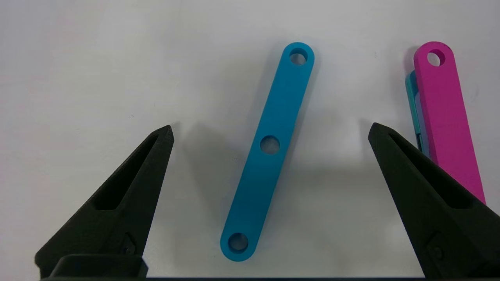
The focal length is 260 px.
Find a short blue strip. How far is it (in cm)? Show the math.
Position in the image: (269, 150)
Opposite edges: (232, 260), (302, 43)
Apparent size = sqrt((302 - 232)^2 + (260 - 43)^2) = 228 px
True size: about 11.9 cm
Distance = focal length * true size / apparent size = 260 * 11.9 / 228 = 13.6 cm
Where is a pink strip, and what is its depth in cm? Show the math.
Position in the image: (445, 117)
Opposite edges: (426, 129), (467, 120)
Apparent size = sqrt((467 - 426)^2 + (129 - 120)^2) = 42 px
True size: about 2.1 cm
Distance = focal length * true size / apparent size = 260 * 2.1 / 42 = 13.0 cm
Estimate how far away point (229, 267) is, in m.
0.13
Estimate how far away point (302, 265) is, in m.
0.13
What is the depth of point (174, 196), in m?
0.14
